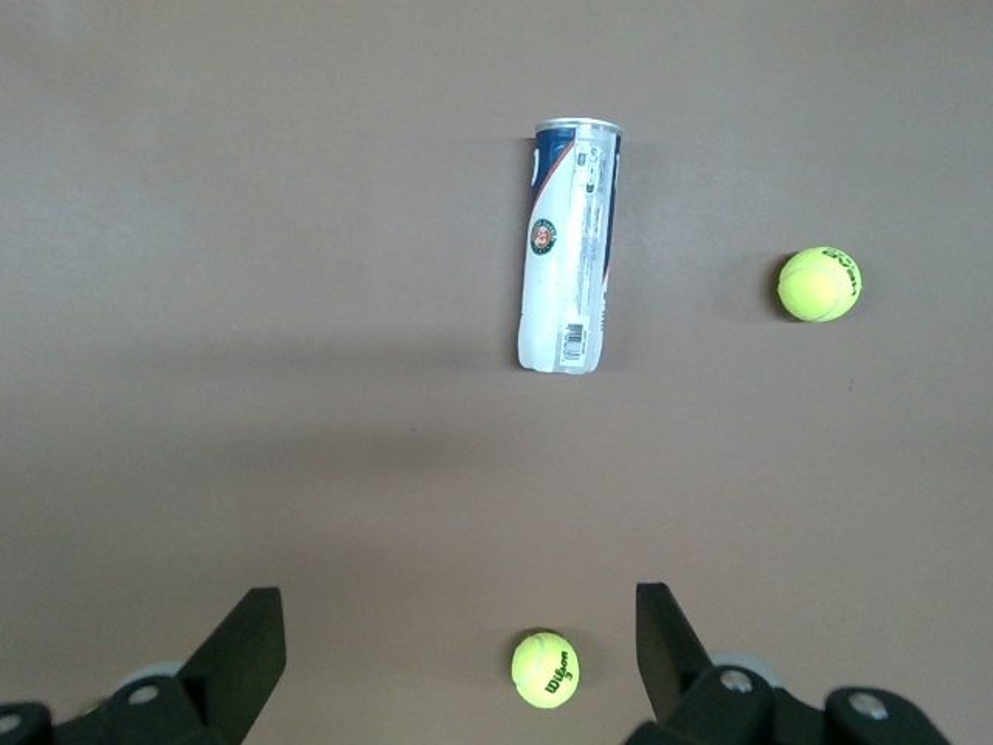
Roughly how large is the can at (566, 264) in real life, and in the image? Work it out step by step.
Real size: about 20.5 cm
Edge pixels: (557, 371), (579, 119)
Size in pixels = sqrt((579 - 557)^2 + (371 - 119)^2) = 253 px
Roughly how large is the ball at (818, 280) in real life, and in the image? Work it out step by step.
Real size: about 6.2 cm
Edge pixels: (813, 249), (825, 320)
Size in pixels = sqrt((825 - 813)^2 + (320 - 249)^2) = 72 px
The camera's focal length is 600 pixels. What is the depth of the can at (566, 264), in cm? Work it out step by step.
Distance from the camera = focal length * real size / size in pixels = 600 * 20.5 / 253 = 48.6 cm
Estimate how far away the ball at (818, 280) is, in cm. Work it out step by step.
Distance from the camera = focal length * real size / size in pixels = 600 * 6.2 / 72 = 51.7 cm
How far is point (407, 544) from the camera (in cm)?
61.3
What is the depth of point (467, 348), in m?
0.58
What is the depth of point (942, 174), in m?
0.55
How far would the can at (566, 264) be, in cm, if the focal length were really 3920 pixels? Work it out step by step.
Distance from the camera = focal length * real size / size in pixels = 3920 * 20.5 / 253 = 317.6 cm
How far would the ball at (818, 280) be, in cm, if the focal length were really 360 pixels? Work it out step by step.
Distance from the camera = focal length * real size / size in pixels = 360 * 6.2 / 72 = 31.0 cm
